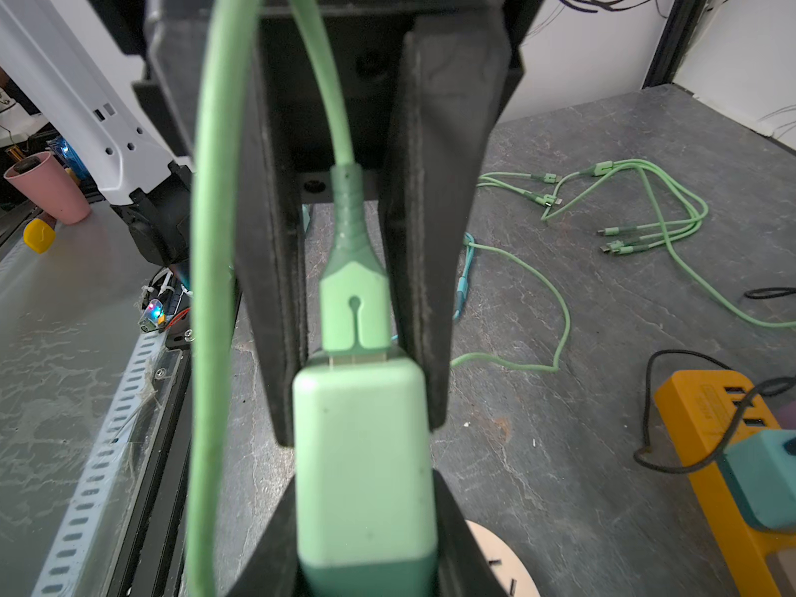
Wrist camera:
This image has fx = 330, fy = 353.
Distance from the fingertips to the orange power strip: 28.1 centimetres.
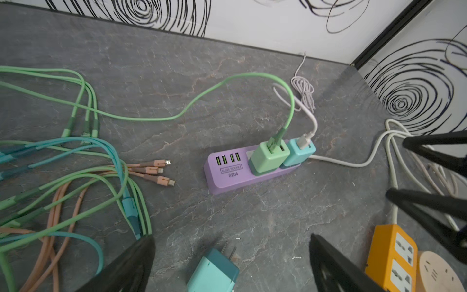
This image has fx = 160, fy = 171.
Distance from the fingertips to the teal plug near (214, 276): 11.2 centimetres.
